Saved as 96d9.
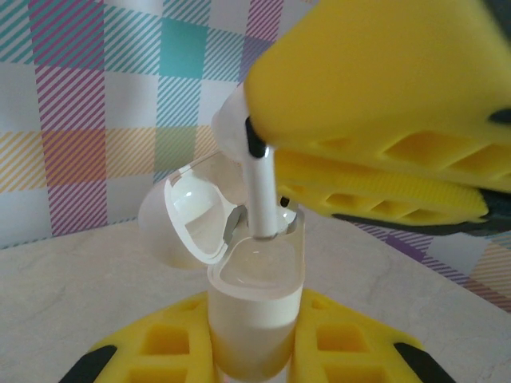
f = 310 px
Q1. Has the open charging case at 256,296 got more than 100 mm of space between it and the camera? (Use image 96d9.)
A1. No

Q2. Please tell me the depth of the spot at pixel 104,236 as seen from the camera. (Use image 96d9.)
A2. About 515 mm

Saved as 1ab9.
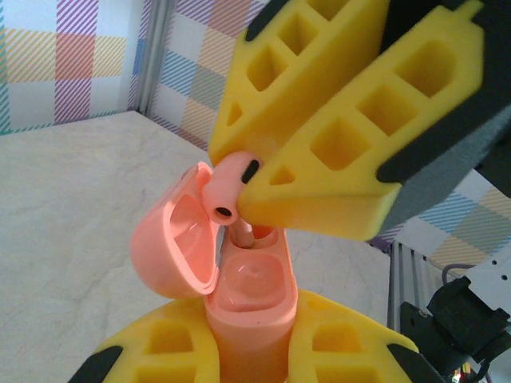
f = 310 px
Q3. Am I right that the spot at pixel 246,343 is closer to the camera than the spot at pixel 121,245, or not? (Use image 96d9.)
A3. Yes

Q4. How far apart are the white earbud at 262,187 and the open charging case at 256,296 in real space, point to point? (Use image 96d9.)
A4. About 21 mm

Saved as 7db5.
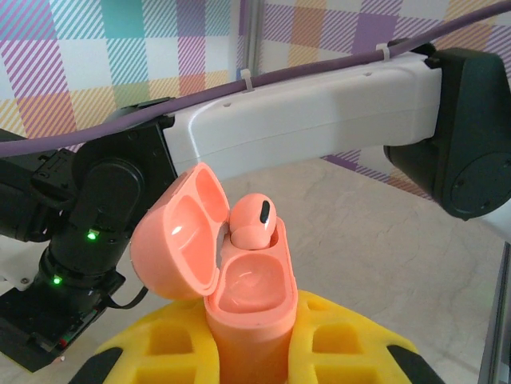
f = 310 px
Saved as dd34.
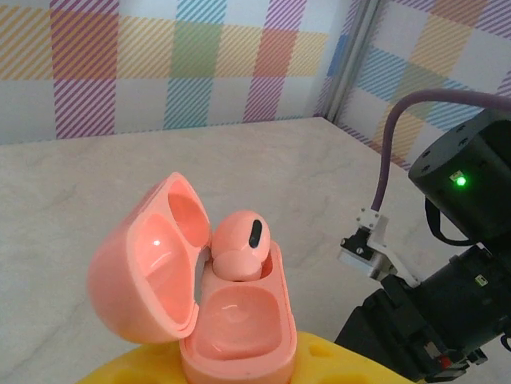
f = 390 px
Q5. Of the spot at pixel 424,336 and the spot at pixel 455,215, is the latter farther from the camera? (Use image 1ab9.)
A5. Yes

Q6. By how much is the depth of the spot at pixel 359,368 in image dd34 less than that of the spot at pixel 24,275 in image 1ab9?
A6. 277 mm

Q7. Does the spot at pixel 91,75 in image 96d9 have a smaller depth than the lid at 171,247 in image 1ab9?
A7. No

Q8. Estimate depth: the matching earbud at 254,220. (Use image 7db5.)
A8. About 93 mm

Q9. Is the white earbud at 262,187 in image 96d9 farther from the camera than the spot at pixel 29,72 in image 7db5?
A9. No

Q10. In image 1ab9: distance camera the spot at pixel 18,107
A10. About 561 mm

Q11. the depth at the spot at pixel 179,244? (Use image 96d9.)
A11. About 58 mm

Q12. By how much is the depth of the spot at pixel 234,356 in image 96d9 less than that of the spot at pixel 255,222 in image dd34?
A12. 34 mm

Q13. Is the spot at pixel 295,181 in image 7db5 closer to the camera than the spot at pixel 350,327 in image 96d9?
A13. No

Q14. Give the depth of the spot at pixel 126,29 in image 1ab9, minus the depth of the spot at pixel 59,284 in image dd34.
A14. 353 mm

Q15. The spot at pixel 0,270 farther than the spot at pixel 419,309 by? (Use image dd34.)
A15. About 72 mm

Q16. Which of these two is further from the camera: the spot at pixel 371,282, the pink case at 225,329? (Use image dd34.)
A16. The spot at pixel 371,282

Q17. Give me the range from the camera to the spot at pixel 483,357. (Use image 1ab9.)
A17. About 367 mm

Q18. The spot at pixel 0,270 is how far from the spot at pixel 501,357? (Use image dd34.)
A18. About 500 mm

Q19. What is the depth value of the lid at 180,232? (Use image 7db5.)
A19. About 73 mm

